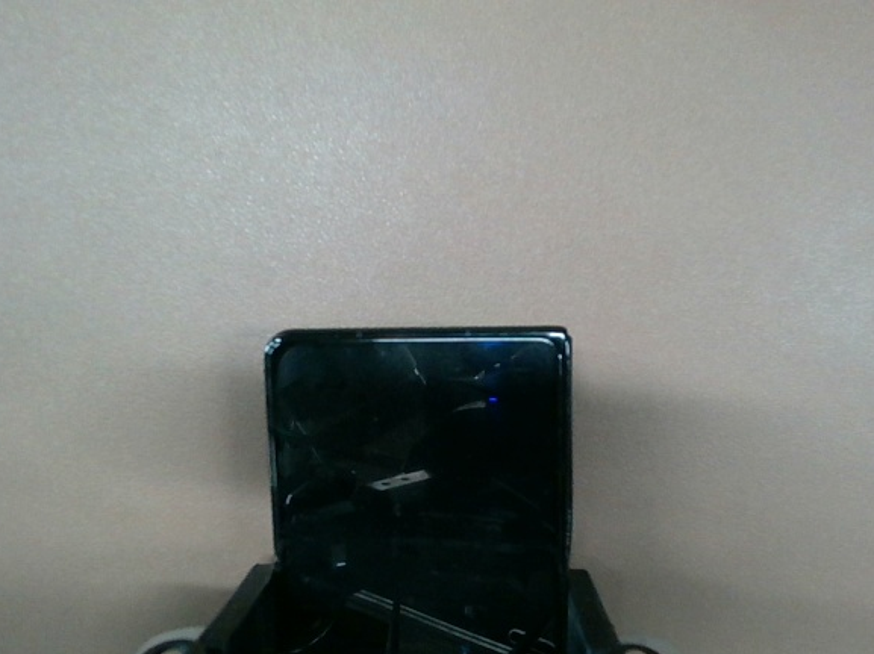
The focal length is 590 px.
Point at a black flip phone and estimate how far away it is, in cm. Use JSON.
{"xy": [420, 442], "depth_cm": 13.3}
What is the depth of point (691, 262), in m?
0.16
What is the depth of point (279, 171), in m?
0.15
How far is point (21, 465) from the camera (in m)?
0.15
